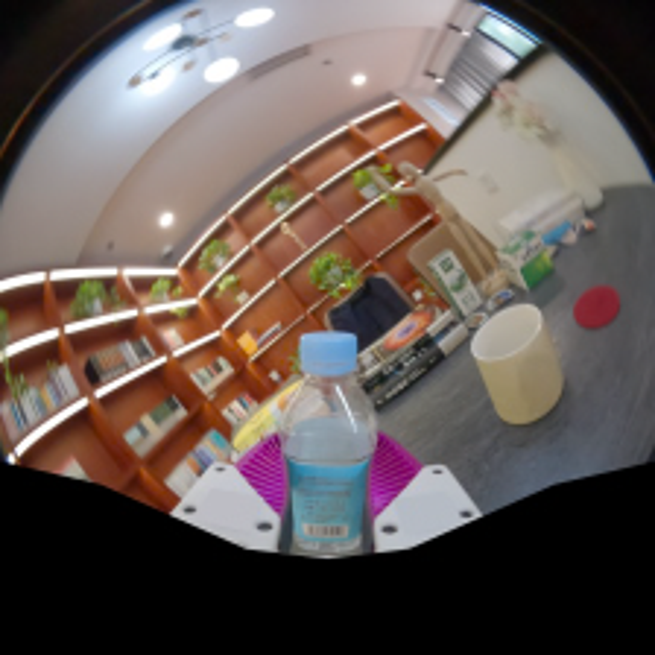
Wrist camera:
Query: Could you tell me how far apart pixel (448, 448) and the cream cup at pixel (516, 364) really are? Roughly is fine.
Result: 5 in
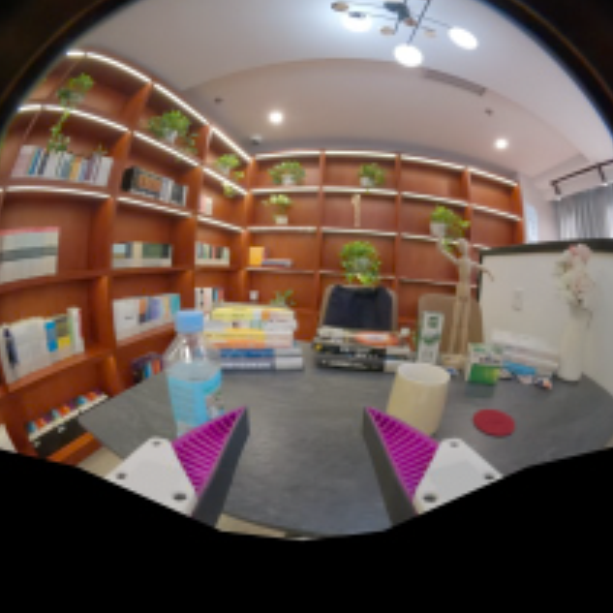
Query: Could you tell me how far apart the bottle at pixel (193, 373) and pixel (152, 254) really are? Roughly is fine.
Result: 71 in
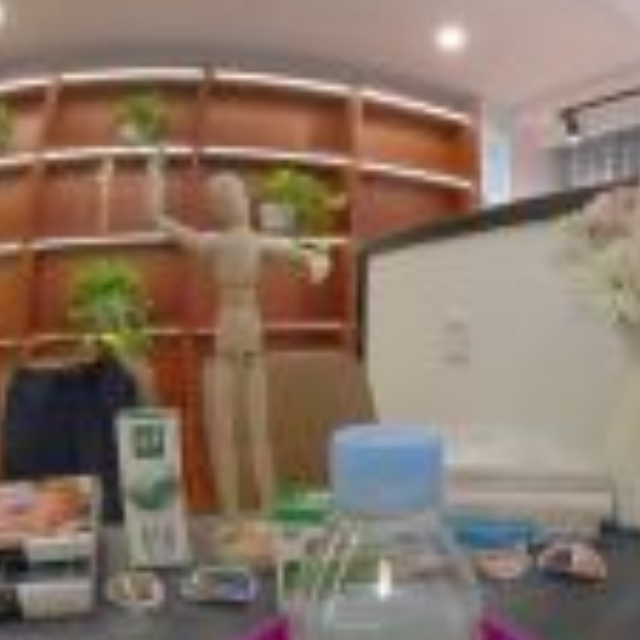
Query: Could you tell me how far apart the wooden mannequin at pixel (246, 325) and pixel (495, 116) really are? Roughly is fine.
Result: 116 in
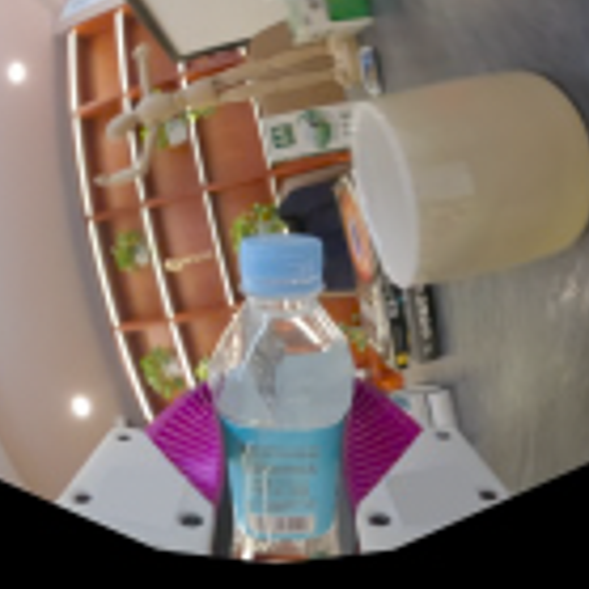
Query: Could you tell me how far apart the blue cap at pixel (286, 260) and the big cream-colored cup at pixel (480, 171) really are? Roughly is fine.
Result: 3 in
